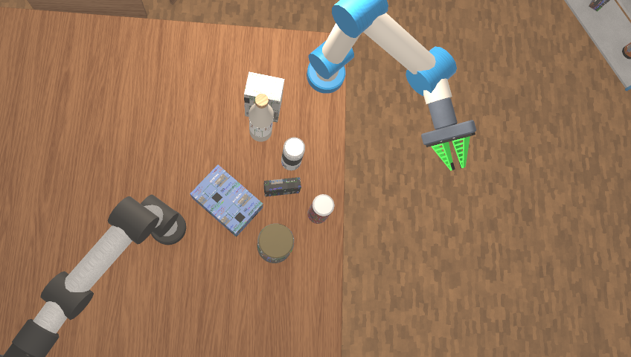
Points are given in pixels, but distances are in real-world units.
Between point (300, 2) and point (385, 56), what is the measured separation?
1.431ft

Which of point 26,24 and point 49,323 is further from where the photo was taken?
point 26,24

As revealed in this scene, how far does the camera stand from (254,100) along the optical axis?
137.2 centimetres

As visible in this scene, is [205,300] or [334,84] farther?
[334,84]

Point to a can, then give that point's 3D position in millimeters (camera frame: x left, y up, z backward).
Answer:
(321,208), at (-13, -72, -1322)

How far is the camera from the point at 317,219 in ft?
4.544

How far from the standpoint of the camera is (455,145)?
1286mm

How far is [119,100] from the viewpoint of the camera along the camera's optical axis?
1469 mm

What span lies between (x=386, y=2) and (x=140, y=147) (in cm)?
73.2

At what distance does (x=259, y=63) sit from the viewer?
1534mm

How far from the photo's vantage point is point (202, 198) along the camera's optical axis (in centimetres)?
137.0

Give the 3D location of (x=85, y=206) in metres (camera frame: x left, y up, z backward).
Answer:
(0.579, -0.070, -1.397)

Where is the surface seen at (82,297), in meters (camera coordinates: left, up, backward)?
(0.453, -0.230, -1.078)

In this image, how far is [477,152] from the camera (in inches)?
91.60

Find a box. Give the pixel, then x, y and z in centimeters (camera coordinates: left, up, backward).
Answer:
[266,88], at (12.0, 22.0, -135.1)

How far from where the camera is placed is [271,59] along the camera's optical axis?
154.0 cm

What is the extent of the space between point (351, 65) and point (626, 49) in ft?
4.063

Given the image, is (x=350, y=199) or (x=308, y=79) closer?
(x=308, y=79)

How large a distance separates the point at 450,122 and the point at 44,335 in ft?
3.131
